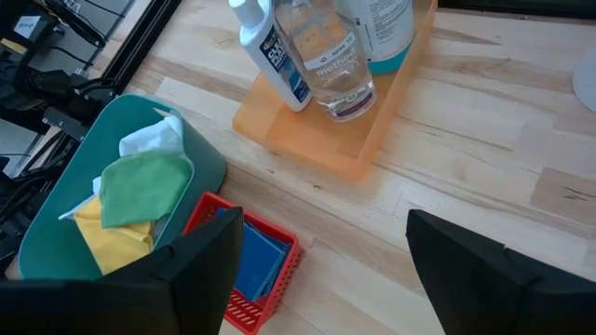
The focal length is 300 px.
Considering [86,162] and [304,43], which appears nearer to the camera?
[304,43]

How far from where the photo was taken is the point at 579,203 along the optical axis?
0.289 meters

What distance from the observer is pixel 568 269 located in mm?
275

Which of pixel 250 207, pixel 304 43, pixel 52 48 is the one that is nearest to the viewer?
pixel 304 43

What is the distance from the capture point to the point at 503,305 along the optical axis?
62 millimetres

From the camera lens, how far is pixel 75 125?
63.4 cm

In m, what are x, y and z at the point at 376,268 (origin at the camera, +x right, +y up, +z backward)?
(0.088, -0.111, -0.337)

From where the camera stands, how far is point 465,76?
37.3cm

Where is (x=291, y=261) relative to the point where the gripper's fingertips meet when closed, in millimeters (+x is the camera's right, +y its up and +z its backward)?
(-17, -86, -229)

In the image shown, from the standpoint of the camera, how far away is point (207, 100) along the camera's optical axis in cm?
54.2

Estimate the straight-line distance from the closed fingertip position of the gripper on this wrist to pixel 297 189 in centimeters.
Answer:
30.1

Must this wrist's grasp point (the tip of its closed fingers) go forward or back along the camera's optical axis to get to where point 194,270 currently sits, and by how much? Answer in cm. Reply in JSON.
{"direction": "back", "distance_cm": 4.1}

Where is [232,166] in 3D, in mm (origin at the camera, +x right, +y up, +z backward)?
(-101, 4, -467)

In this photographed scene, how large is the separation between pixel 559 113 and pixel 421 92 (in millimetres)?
144

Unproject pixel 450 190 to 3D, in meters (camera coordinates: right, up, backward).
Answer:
(0.170, -0.024, -0.336)

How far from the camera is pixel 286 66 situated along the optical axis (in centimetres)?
37.6

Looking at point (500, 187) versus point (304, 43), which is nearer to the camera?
point (304, 43)

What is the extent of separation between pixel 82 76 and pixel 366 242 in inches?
29.15

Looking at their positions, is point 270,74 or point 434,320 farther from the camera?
point 270,74

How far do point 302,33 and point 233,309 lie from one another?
30.0cm

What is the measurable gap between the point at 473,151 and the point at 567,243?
0.120 meters

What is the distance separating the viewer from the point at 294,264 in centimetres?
35.8

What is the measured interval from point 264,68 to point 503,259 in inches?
13.38

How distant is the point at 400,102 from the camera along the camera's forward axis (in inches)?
15.54

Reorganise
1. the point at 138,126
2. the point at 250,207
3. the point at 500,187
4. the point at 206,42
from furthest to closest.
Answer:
1. the point at 206,42
2. the point at 138,126
3. the point at 250,207
4. the point at 500,187

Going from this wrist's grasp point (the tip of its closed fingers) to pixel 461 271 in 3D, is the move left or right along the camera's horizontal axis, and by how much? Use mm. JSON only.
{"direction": "right", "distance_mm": 30}

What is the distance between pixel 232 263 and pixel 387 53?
0.356m
